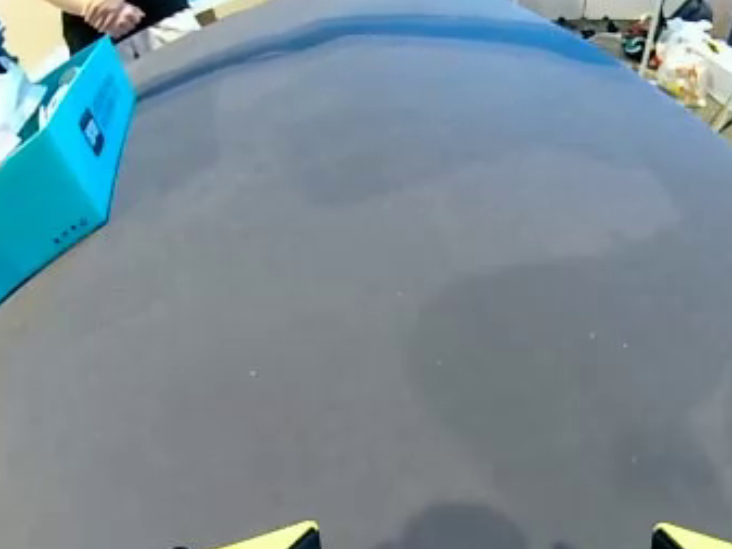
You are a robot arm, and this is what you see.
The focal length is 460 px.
1. Give the depth of the spot at 663,276 relative to the camera. (in mm) Just the number.
276
2. please estimate depth for the spot at 689,467
(in mm) Just the number.
192
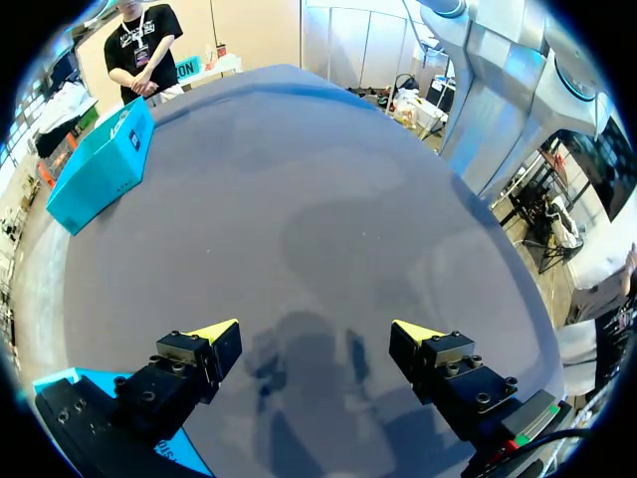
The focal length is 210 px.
3. Give the depth of the spot at 352,198 relative to the camera. (in mm) Just the number.
319
4. please estimate depth for the spot at 361,72
(in mm) Just the number.
1878
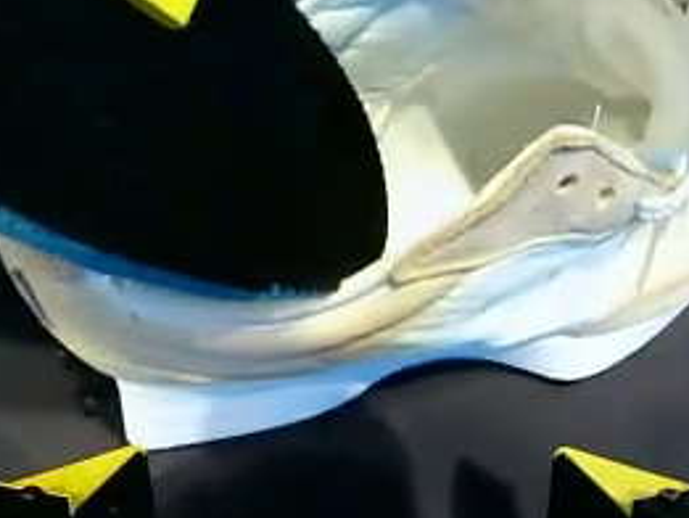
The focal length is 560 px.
5. Give the depth of the spot at 170,350 relative to the camera. (in mm) Just the number.
114
6. please estimate depth for the spot at 576,318
(in mm) Just the number.
155
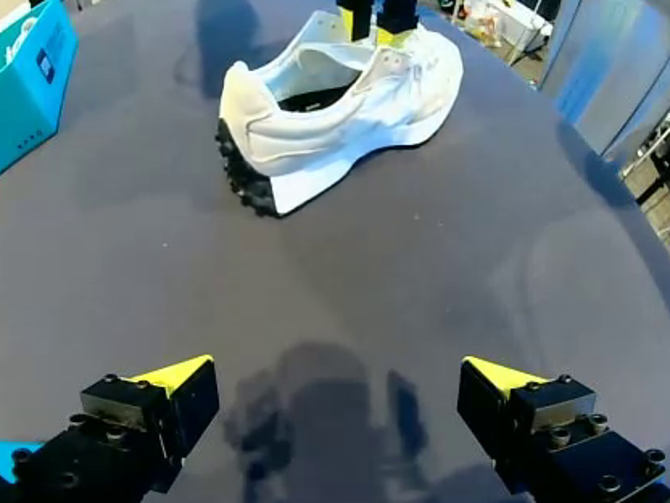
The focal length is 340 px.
7. Give the depth of the spot at 293,321 relative to the camera. (in mm) Just the number.
247
8. please estimate depth for the spot at 504,139
(in mm) Just the number.
333
